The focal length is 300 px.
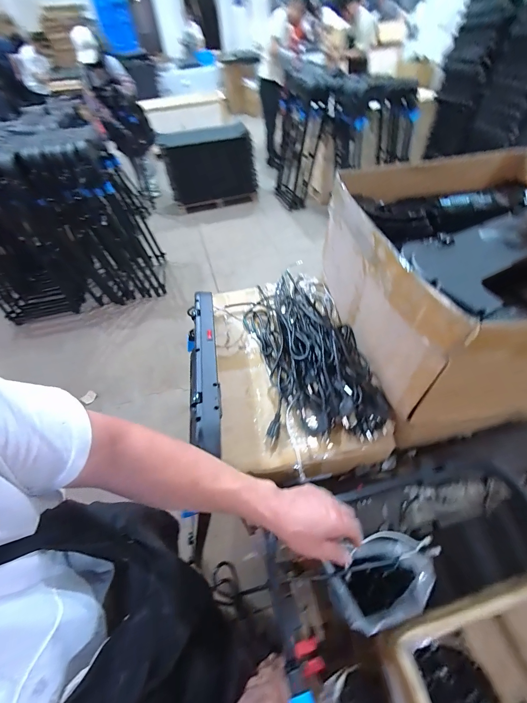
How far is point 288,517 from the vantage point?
1.357 feet

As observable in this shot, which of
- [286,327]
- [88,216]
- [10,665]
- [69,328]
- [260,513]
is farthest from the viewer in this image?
[69,328]

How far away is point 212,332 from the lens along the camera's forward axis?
0.655 meters

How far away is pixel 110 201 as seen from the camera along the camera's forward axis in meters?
2.055

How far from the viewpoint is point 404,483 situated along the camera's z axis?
571 mm

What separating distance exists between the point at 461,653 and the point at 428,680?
0.245 feet

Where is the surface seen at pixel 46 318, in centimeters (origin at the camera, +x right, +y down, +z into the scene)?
(-174.0, -26.5, 236.6)

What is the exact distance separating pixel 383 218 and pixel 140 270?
231.9cm

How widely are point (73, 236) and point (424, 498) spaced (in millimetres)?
2205

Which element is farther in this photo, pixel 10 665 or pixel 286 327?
pixel 286 327

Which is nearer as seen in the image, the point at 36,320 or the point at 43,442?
the point at 43,442

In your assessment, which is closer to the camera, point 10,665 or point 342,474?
point 10,665

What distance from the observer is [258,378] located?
707 mm

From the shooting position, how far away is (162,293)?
2438mm

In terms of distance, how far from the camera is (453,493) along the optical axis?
0.576 metres

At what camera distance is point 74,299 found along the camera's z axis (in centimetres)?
241.4

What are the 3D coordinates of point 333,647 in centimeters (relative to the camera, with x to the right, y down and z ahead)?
(14.0, 58.8, 58.7)

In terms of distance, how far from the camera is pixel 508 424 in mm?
668

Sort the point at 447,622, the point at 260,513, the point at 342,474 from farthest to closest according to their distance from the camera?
the point at 342,474 → the point at 447,622 → the point at 260,513

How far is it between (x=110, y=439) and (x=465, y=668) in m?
0.712

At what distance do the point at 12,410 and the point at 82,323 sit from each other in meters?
2.380

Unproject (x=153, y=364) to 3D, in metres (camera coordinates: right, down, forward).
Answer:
(-0.751, 0.090, 2.018)

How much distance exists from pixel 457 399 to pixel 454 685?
1.589ft
